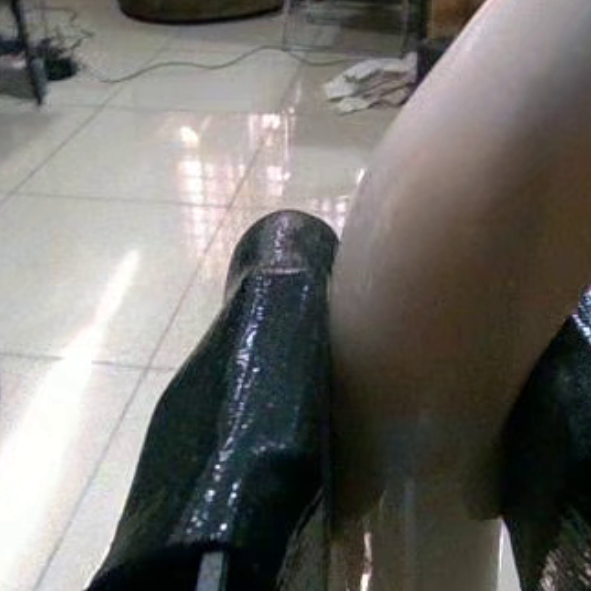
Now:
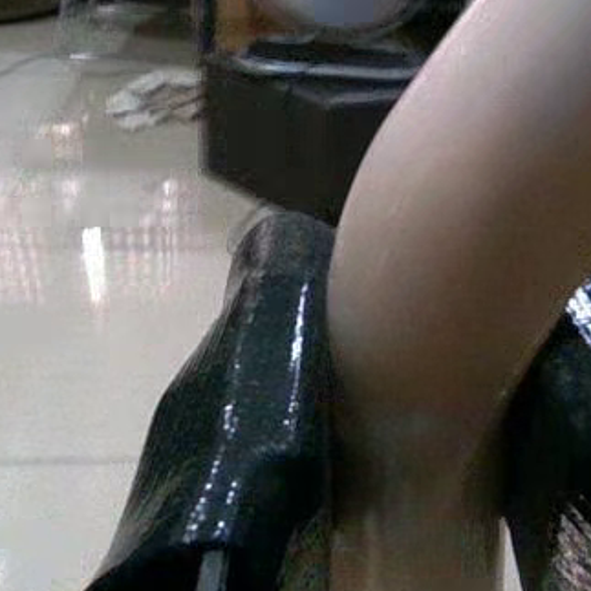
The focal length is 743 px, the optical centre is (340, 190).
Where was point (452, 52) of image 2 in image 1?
on the gripper
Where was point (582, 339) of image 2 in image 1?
on the gripper
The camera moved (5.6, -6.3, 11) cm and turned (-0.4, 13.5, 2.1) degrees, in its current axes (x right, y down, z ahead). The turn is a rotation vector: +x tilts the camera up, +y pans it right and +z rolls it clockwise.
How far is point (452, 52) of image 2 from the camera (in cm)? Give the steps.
In image 1: it moves with the camera, so can't triangulate
Depth by eye ≈ 6.3 cm
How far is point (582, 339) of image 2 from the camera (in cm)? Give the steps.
In image 1: it moves with the camera, so can't triangulate
Depth by eye ≈ 6.7 cm
